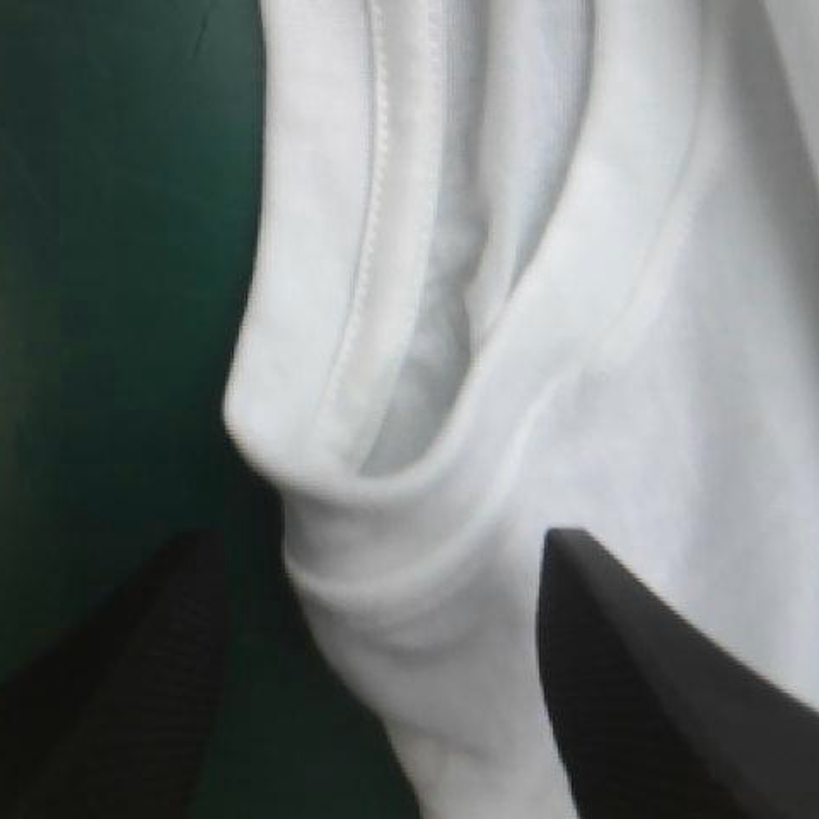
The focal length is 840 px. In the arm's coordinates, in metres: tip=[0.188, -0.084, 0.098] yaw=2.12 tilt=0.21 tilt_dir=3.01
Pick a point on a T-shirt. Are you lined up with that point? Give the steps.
T-shirt: pixel (405, 429)
Where the gripper would land: (377, 546)
Gap right in the image ≈ 0.006 m
Gap up in the image ≈ 0.019 m
Image right, in the arm's axes = (cos(yaw), sin(yaw)) = (cos(2.12), sin(2.12)) = (-0.522, 0.853)
Image up, in the arm's axes = (-sin(yaw), cos(yaw)) = (-0.853, -0.522)
Move = gap right · image right + gap up · image up = 0.006 · (-0.522, 0.853) + 0.019 · (-0.853, -0.522) = (-0.019, -0.005) m
Target = tip + move = (0.188, -0.084) + (-0.019, -0.005) = (0.169, -0.089) m
Length of the move = √((-0.019)² + (-0.005)²) = 0.01965 m
Lined up (within 0.02 m)? 0.01965 < 0.02, so yes
